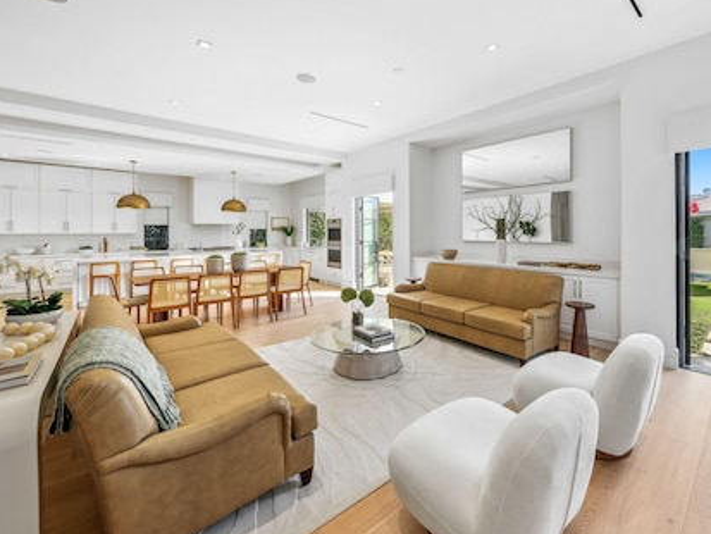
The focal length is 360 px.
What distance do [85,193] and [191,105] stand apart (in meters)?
5.04

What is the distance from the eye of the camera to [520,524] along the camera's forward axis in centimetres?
120

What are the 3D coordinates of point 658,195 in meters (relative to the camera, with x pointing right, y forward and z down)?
(2.83, 3.00, -0.67)

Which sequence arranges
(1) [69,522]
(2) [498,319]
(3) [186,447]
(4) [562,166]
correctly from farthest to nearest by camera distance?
(4) [562,166] > (2) [498,319] > (1) [69,522] > (3) [186,447]

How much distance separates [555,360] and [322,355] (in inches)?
88.7

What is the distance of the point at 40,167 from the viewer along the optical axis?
25.6 feet

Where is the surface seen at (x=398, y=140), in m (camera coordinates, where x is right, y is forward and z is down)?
(0.80, 5.98, -2.21)

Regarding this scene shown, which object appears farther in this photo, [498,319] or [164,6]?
[498,319]

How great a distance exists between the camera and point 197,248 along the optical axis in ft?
30.3

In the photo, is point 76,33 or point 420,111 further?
point 420,111

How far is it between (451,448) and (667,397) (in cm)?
229

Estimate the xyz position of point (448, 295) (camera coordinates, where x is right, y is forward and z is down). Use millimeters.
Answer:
(1279, 4734, 336)

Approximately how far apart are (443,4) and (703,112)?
7.79ft

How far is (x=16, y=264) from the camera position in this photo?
8.43 ft

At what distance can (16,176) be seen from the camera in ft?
25.0

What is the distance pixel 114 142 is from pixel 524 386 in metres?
6.49

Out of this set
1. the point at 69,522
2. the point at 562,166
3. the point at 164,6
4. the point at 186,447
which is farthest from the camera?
the point at 562,166

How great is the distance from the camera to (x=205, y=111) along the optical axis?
4.91m

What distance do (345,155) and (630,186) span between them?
5326 millimetres

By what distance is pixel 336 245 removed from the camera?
8.61m

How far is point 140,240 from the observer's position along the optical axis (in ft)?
30.0

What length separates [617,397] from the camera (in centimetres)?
182

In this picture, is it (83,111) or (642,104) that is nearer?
(642,104)
